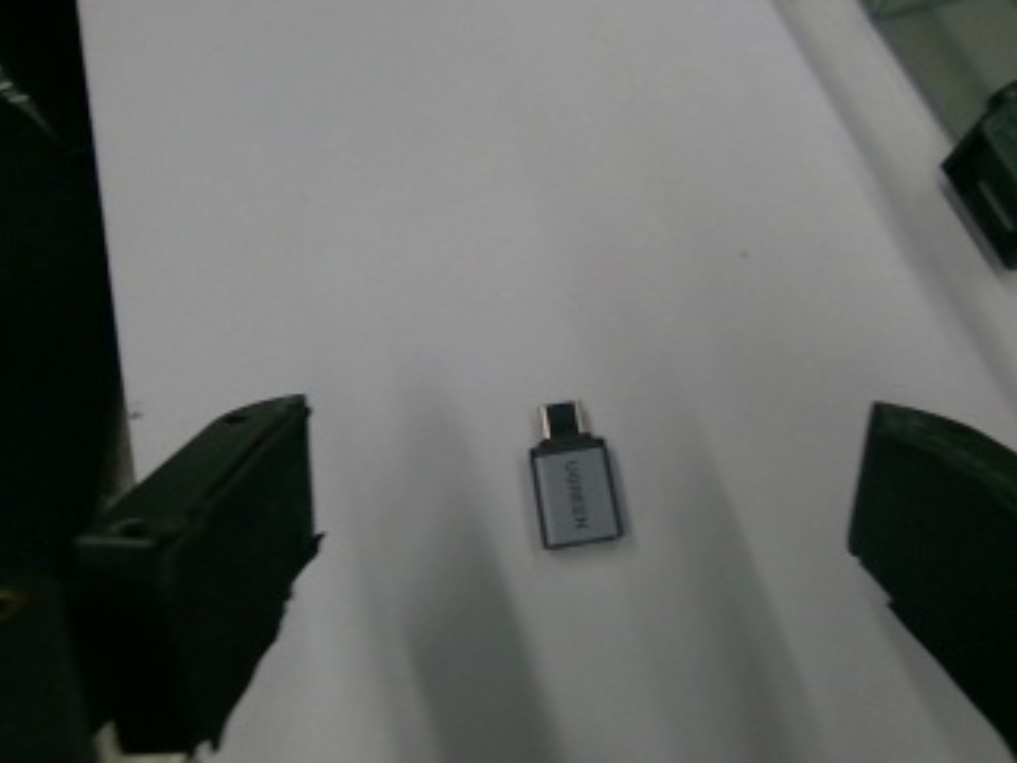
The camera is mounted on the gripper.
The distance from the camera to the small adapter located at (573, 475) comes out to 0.12 m.
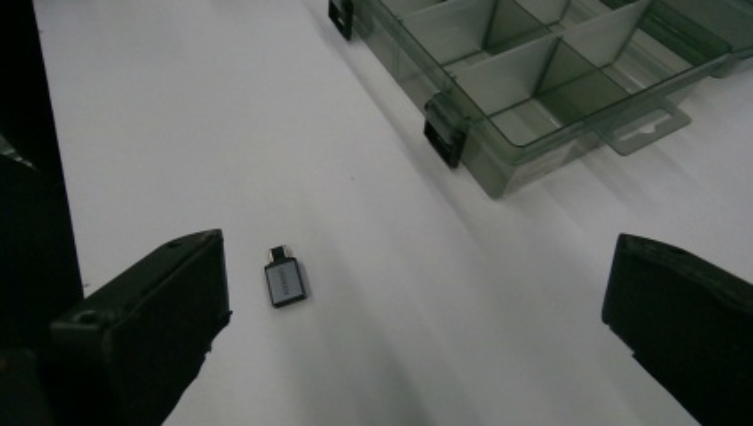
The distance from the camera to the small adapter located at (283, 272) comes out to 0.17 m.
